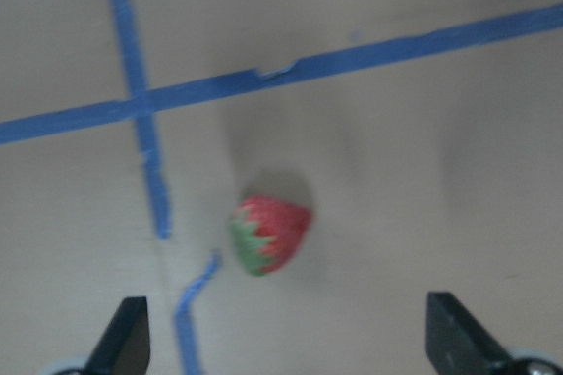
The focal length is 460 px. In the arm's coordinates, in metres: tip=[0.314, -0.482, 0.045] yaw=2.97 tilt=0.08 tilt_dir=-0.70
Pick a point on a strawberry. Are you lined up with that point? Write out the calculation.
Strawberry: pixel (269, 227)
Where the gripper would land: (285, 258)
Gap right in the picture ≈ -0.005 m
Gap up in the picture ≈ 0.022 m
Picture right, in the arm's axes = (cos(yaw), sin(yaw)) = (cos(2.97), sin(2.97)) = (-0.985, 0.171)
Picture up, in the arm's axes = (-sin(yaw), cos(yaw)) = (-0.171, -0.985)
Move = gap right · picture right + gap up · picture up = -0.005 · (-0.985, 0.171) + 0.022 · (-0.171, -0.985) = (0.001, -0.023) m
Target = tip + move = (0.314, -0.482) + (0.001, -0.023) = (0.315, -0.505) m
Distance to move = √(0.001² + (-0.023)²) = 0.023 m
Lined up (within 0.02 m)? 0.023 ≥ 0.02, so no
